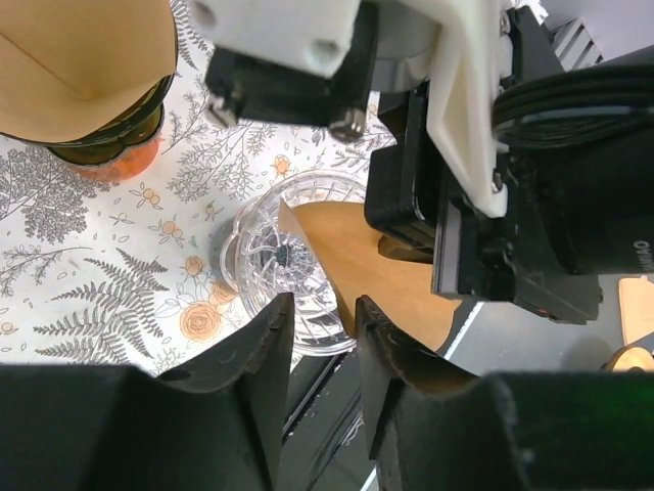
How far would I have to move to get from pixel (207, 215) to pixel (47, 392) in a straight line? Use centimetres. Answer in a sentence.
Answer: The vector from pixel (207, 215) to pixel (47, 392) has a length of 38.3 centimetres.
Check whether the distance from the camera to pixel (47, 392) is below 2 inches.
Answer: yes
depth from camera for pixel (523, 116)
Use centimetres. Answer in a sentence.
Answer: Pixel (523, 116) has a depth from the camera of 7.0 centimetres.
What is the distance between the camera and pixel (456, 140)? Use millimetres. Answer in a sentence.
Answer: Pixel (456, 140) sits 74 millimetres from the camera.
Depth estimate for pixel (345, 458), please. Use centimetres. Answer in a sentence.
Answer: Pixel (345, 458) has a depth from the camera of 46.4 centimetres.
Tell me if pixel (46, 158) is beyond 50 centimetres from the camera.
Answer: no
